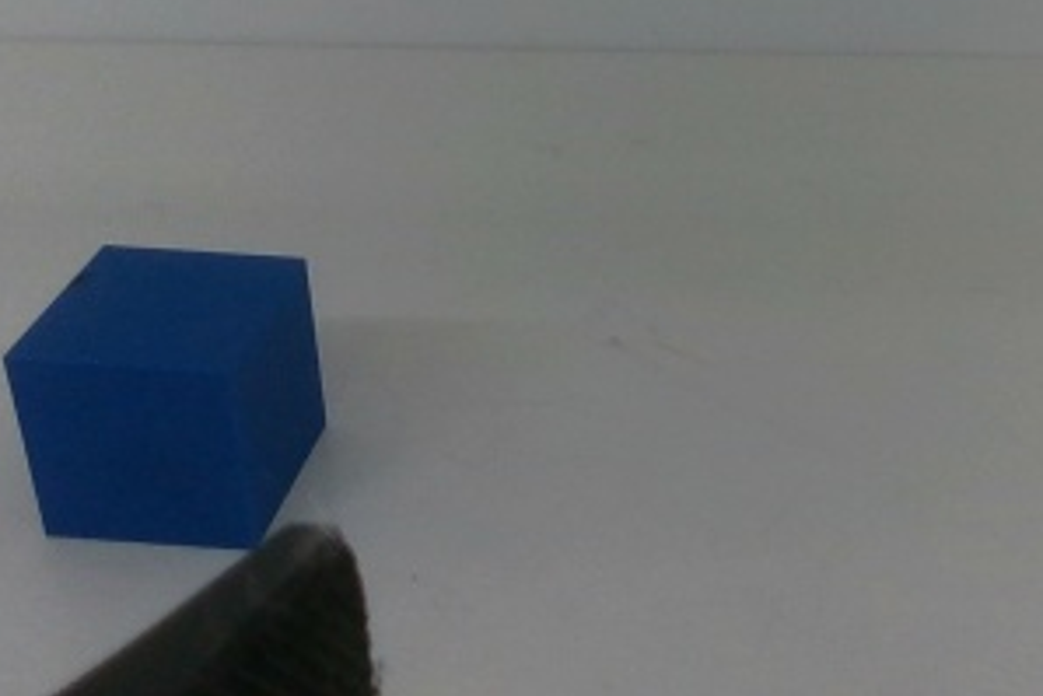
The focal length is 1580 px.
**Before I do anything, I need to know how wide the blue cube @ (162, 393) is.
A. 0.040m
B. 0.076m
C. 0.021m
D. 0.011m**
B. 0.076m

